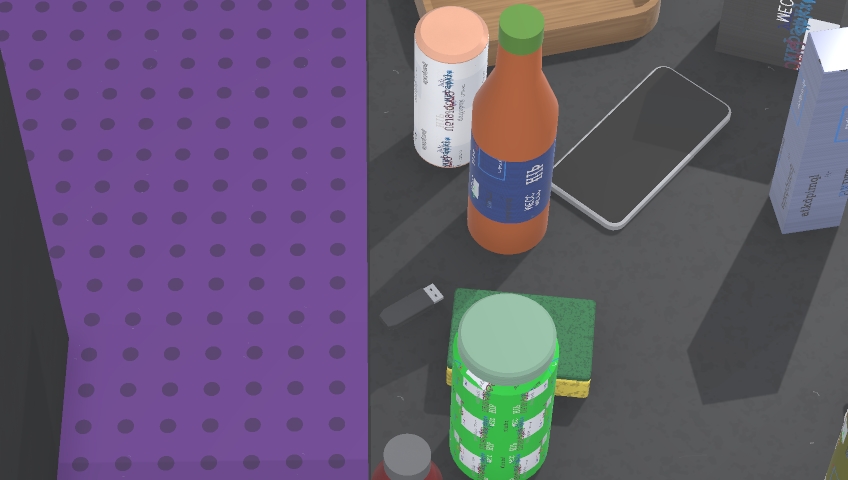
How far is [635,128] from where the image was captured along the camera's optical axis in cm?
166.6

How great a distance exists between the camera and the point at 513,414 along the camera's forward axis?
4.636ft

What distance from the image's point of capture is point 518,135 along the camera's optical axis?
149.2cm

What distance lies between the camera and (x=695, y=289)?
1.593 metres

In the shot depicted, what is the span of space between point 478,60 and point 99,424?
102.4 cm

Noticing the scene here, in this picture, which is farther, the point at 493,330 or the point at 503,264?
the point at 503,264

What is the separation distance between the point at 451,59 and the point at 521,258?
164 millimetres

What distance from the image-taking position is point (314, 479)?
7.870 ft

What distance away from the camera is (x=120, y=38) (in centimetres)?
274.9

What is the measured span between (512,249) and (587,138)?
11.8 centimetres

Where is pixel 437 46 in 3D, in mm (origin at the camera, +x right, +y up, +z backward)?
(10, 138, -1547)

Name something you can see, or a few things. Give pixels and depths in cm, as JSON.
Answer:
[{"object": "jar", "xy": [503, 388], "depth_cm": 139.1}, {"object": "phone", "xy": [638, 147], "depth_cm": 165.6}]

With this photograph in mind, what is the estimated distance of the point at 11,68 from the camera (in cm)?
272.0

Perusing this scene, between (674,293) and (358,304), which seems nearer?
(674,293)

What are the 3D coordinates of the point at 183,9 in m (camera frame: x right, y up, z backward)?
(-0.307, 0.294, -2.777)

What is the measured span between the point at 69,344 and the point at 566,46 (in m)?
0.976

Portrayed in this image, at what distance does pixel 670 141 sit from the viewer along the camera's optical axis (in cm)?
165.9

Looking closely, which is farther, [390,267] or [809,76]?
[390,267]
